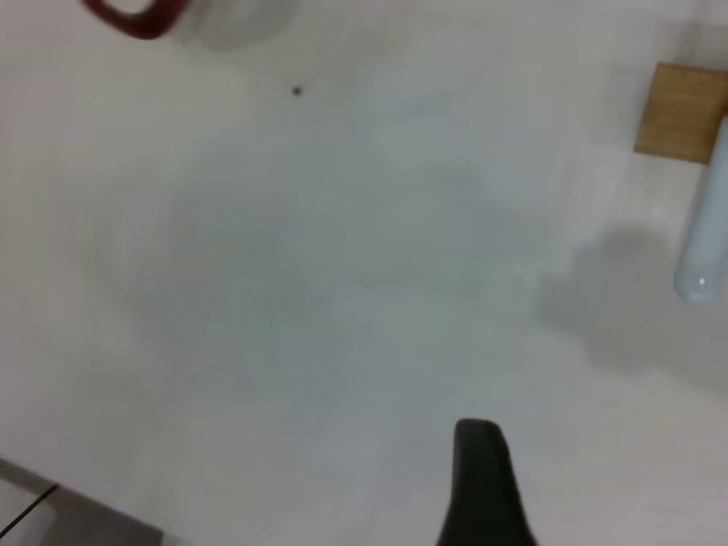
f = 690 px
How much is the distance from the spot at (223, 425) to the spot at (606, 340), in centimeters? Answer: 19.7 centimeters
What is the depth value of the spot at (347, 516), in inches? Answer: 13.5 inches
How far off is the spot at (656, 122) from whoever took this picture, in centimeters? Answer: 24.9 centimeters
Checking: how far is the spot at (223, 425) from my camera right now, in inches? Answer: 14.4 inches
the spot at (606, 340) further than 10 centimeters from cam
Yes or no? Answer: Yes
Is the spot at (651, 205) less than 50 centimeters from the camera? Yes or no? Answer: Yes
